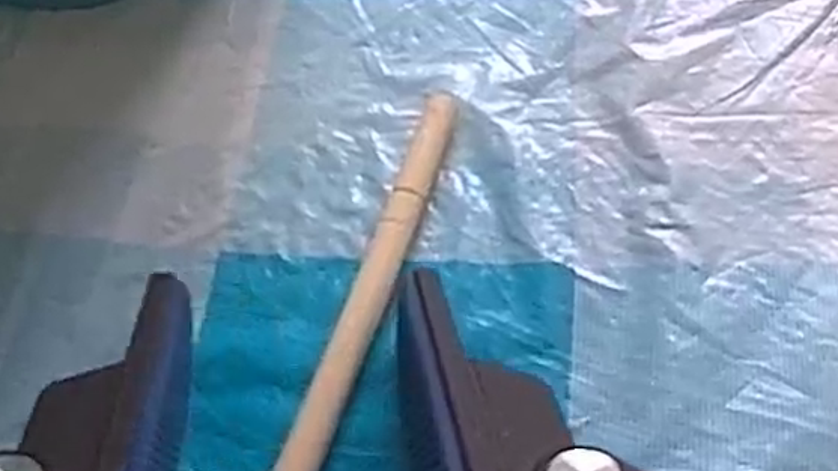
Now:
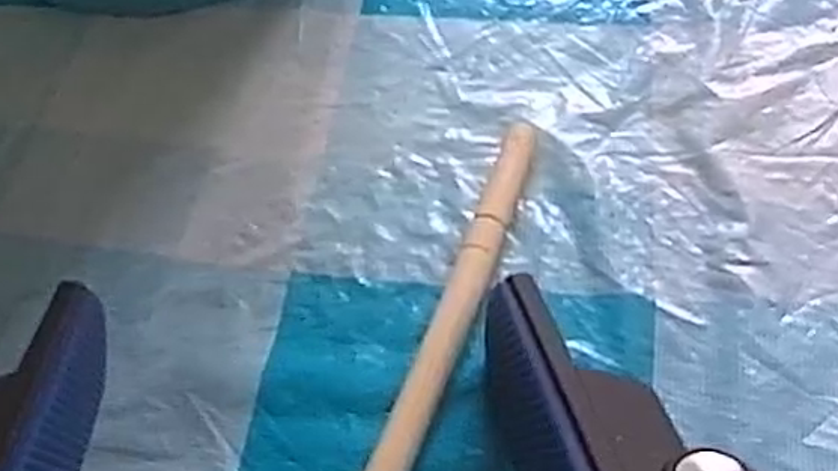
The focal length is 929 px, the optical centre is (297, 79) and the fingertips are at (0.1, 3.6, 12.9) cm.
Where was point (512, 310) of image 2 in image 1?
[411, 297]
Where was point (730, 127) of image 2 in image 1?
[654, 88]
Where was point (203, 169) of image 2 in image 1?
[137, 154]
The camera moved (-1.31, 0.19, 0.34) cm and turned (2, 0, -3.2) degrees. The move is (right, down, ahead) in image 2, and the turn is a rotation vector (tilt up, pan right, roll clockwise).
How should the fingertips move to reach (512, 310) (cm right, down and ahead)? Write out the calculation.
In image 1: (411, 297)
Lens distortion: small
Without the rotation = (411, 297) rotated by (-2, 0, 3.2) degrees = (399, 338)
Shift in x = 399 - 512 = -113 px
Pixels from centre = 399 - 297 = 102 px
Depth = (focal length * move right - pixels from centre * move ahead) / shift = (929 * (-1.31) - 102 * 0.34) / (-113) = (-1216.99 - 34.68) / (-113) = -1251.67 / (-113) = 11.1 cm
Right of the camera ~ 2.7 cm
Down from the camera ~ 2.9 cm
From the fingertips = (right, down, depth) - fingertips = (2.7, 2.9, 11.1) - (0.1, 3.6, 12.9) = (2.6, -0.7, -1.8) cm
Would closing now pinch that exact spot? maybe
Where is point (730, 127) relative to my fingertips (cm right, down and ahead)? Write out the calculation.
In image 1: (654, 88)
Lens distortion: too large to triangulate
Depth ~ 14.2 cm
Right of the camera ~ 7.2 cm
Down from the camera ~ 0.8 cm
From the fingertips = (right, down, depth) - fingertips = (7.2, 0.8, 14.2) - (0.1, 3.6, 12.9) = (7.1, -2.8, 1.3) cm
Would closing now pinch that exact spot? no
